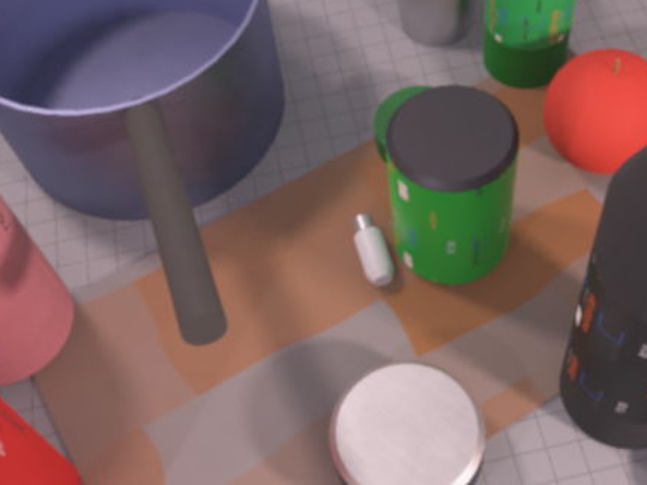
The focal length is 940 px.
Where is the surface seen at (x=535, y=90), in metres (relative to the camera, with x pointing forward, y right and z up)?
(0.659, 0.151, 0.108)

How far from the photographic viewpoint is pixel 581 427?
521 millimetres

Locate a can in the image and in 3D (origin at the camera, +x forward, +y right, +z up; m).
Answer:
(407, 440), at (0.498, 0.045, -0.106)

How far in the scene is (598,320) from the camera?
0.43m

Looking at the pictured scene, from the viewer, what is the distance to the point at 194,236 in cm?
46.9

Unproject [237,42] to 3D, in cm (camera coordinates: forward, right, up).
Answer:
(56.3, -5.0, 11.8)

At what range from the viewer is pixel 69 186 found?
2.023 ft

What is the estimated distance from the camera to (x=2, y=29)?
26.19 inches

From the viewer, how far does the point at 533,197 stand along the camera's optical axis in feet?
2.01

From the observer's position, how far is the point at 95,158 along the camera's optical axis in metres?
0.58

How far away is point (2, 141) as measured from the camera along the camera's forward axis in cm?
69.0
